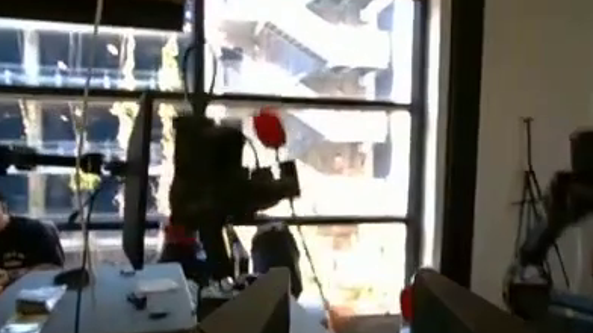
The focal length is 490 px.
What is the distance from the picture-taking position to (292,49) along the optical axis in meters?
3.54

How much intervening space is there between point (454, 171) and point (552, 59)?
3350mm

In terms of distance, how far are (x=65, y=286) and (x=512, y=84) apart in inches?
127.06

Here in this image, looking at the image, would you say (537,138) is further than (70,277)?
Yes

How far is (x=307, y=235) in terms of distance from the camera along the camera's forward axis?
361.7 centimetres

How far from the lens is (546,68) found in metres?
3.49

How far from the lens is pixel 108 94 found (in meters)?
3.29

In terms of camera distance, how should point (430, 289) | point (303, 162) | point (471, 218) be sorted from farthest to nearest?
point (303, 162) > point (471, 218) > point (430, 289)

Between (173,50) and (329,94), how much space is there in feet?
3.69

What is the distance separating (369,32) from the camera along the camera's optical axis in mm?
3647

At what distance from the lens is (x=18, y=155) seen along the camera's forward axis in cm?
103.2

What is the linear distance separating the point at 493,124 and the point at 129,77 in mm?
2552

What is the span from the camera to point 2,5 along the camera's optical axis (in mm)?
2979

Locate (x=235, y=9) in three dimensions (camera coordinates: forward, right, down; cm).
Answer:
(342.8, -41.5, -106.2)

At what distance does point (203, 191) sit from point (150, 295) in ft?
2.51

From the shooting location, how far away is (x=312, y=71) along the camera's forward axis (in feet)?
11.78

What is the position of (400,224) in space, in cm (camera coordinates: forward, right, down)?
(379.9, 81.3, 45.9)

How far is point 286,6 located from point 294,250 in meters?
1.69

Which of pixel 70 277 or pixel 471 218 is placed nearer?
pixel 471 218

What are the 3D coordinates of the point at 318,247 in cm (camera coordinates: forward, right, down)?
(363.6, 16.6, 60.8)

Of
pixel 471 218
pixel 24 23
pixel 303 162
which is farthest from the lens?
pixel 303 162

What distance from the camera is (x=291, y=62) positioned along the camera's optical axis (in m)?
3.55

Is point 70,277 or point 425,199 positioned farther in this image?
point 425,199
